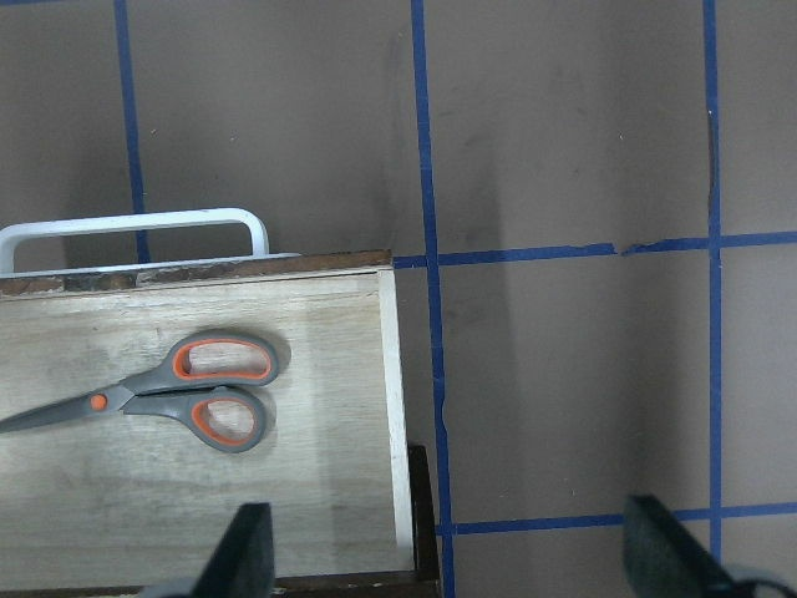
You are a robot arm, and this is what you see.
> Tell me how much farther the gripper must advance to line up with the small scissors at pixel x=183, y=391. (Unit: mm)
Still 212 millimeters.
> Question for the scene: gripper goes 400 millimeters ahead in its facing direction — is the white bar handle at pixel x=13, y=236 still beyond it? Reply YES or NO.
NO.
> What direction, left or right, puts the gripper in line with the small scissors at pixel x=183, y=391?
Left, as far as I can tell.
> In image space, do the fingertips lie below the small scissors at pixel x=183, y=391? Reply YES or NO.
YES.
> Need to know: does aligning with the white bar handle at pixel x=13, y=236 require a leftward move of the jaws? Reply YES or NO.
YES.
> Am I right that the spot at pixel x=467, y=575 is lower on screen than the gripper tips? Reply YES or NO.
YES.
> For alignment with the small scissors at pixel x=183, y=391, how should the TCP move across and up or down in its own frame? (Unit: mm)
Move 155 millimeters left and 23 millimeters down.
